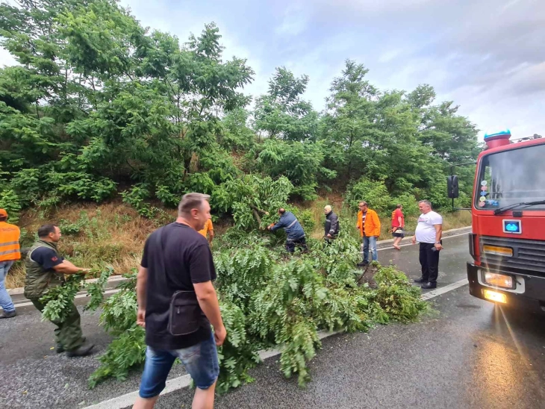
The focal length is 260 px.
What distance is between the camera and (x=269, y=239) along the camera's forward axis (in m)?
7.28

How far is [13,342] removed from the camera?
3361mm

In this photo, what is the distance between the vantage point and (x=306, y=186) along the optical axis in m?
11.8

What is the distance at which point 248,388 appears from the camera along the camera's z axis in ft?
7.99

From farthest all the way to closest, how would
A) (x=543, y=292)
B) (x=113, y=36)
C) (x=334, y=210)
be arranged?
(x=334, y=210)
(x=113, y=36)
(x=543, y=292)

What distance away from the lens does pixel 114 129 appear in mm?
7121

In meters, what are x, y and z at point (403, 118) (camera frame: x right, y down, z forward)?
(7.15, -4.71, 13.97)

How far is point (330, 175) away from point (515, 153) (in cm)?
972

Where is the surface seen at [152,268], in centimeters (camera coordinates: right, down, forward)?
(-83, 44, 178)

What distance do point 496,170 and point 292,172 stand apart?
8.09m

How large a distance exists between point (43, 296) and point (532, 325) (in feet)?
20.4

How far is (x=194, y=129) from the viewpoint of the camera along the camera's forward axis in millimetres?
8297

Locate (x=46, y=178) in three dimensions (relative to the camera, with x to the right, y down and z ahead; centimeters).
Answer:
(-654, -75, 741)

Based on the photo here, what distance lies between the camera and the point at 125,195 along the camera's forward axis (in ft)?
26.3

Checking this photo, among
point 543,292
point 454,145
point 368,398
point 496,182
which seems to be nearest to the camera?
point 368,398

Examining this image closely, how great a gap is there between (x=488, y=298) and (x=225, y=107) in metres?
8.61

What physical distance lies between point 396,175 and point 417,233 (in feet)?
39.2

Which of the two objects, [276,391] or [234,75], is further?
[234,75]

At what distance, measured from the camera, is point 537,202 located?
299 cm

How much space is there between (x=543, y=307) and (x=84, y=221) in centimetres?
929

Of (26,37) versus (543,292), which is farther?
(26,37)

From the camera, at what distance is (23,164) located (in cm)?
742
